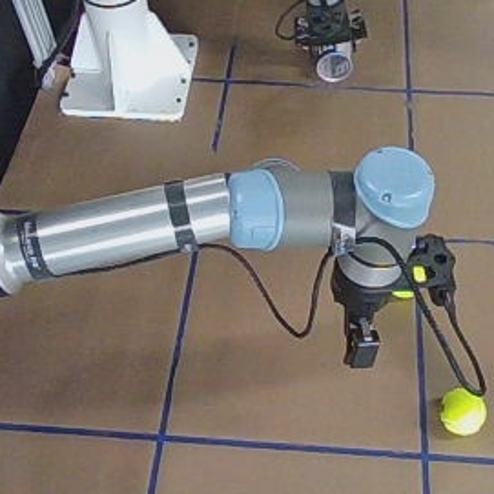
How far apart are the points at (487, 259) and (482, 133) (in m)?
0.316
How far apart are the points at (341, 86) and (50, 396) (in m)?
0.868
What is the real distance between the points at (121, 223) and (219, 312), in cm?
44.1
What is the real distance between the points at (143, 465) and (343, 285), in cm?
46.6
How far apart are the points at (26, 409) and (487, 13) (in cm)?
133.4
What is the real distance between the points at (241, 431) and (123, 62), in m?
0.783
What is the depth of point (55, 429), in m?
1.030
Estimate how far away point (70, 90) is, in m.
1.446
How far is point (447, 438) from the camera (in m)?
1.018
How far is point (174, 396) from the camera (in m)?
1.060
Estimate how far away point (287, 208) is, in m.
0.622
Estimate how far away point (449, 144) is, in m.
1.373
